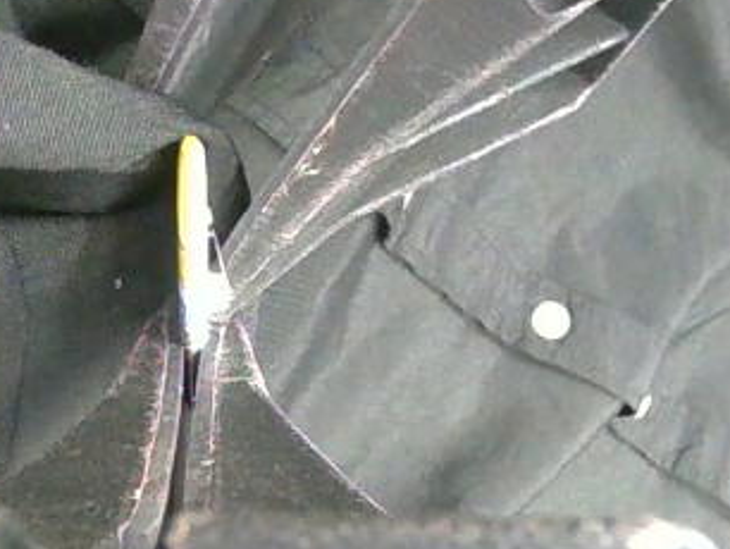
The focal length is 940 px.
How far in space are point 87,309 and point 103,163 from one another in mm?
46

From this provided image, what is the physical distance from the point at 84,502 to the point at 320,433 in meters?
0.193

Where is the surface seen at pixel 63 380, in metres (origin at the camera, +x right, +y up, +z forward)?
(-0.059, -0.021, 0.177)

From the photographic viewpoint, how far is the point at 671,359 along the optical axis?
15.18 inches

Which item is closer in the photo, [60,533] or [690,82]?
[60,533]

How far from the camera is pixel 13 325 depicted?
0.169 meters

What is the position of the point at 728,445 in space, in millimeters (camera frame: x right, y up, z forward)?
(146, -69, 406)

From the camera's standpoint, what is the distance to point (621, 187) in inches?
13.88

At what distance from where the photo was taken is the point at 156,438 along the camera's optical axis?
0.094m

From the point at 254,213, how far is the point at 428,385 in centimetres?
16.7

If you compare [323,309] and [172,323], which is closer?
[172,323]

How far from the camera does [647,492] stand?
15.23 inches

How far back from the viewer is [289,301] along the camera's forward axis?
24.8 centimetres

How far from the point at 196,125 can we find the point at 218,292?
0.028m

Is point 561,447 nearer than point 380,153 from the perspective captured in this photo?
No

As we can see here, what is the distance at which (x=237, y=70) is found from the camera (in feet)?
0.522

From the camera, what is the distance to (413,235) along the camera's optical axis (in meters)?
0.285

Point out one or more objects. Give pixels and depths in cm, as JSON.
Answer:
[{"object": "brooch", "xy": [192, 216], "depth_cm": 13.3}]
